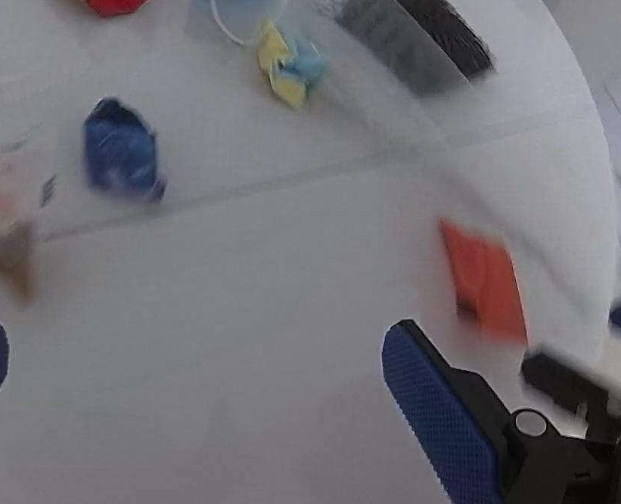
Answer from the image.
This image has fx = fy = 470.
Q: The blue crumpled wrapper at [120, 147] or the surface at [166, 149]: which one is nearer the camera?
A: the blue crumpled wrapper at [120, 147]
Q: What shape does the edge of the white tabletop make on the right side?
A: A rounded curve
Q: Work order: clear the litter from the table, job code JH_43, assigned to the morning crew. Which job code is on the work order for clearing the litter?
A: The job code on the work order is JH_43.
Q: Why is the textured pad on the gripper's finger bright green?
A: The textured pad on the gripper's finger is actually blue, not green.
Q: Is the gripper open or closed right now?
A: It's open
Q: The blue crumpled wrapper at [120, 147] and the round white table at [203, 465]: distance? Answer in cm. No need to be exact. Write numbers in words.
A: fifteen centimetres
